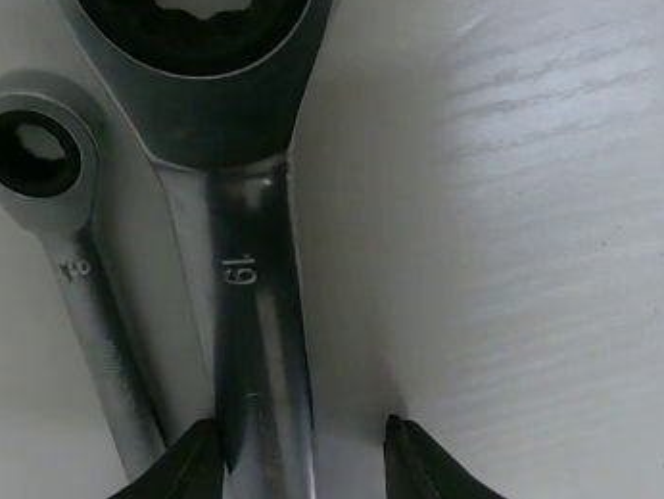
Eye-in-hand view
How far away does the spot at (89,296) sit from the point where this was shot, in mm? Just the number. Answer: 121
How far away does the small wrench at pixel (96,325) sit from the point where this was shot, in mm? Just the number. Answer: 124
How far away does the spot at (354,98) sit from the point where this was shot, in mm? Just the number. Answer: 108
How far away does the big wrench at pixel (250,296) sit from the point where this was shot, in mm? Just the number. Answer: 116
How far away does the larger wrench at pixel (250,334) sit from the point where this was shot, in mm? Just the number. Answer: 120
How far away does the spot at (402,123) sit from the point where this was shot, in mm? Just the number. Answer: 110
